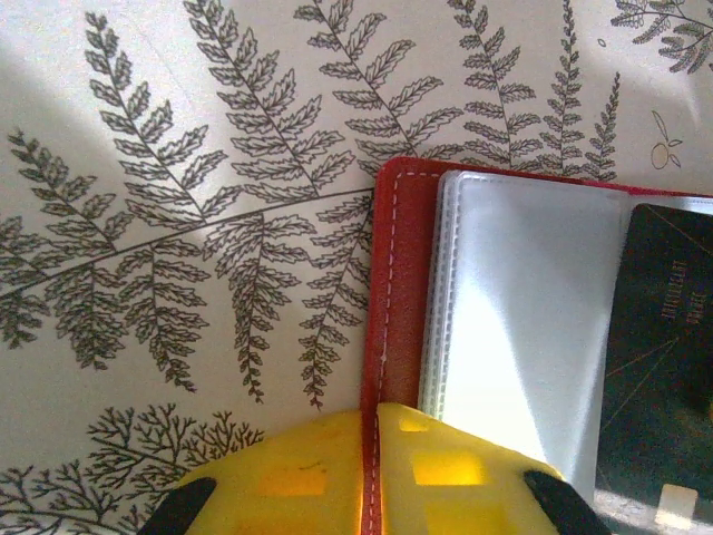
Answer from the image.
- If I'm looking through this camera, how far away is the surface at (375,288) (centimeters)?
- 9.0 cm
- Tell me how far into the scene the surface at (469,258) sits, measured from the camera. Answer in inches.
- 3.5 in
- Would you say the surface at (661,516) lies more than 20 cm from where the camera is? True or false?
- False
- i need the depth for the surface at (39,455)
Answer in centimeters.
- 6.8 cm
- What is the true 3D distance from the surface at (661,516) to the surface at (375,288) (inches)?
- 3.7 in
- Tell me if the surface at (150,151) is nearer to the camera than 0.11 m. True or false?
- True
